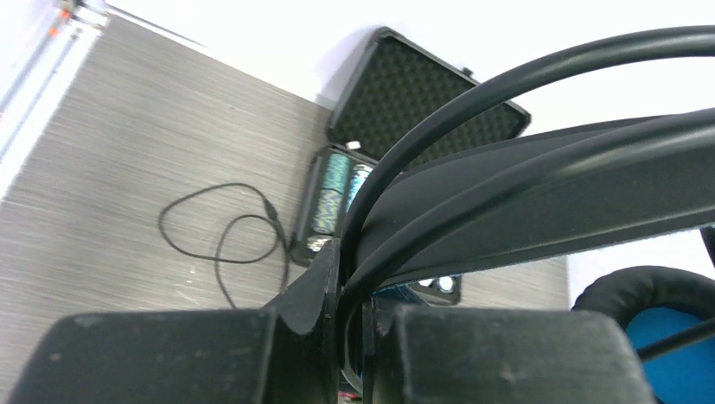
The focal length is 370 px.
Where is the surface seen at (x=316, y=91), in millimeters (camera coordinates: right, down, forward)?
(-82, -220, 742)

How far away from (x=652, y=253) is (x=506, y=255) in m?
0.982

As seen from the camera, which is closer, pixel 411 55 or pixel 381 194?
pixel 381 194

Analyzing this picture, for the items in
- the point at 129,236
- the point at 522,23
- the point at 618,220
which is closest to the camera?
the point at 618,220

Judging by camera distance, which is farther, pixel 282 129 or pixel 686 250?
pixel 686 250

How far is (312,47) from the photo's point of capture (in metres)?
0.657

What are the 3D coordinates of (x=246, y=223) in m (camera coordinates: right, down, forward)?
(-0.180, 0.034, 0.607)

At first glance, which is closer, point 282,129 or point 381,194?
point 381,194

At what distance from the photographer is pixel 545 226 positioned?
0.077 m

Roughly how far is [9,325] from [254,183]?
1.173 ft

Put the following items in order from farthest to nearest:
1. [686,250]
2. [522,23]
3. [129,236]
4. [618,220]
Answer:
[686,250]
[522,23]
[129,236]
[618,220]

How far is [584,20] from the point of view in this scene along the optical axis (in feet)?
1.796

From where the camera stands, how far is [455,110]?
0.298ft

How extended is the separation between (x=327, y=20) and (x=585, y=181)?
61.0 cm

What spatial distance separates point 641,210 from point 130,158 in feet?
2.053

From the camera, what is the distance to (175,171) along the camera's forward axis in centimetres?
57.9

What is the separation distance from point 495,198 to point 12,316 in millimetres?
590

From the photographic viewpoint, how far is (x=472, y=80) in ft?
2.101

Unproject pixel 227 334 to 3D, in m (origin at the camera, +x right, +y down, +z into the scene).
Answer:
(-0.012, 0.012, 0.034)

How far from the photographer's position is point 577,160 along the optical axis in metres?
0.065

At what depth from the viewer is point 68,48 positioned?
1.864 ft

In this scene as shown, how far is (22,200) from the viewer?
477 mm

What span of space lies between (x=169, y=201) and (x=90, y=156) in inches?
4.79
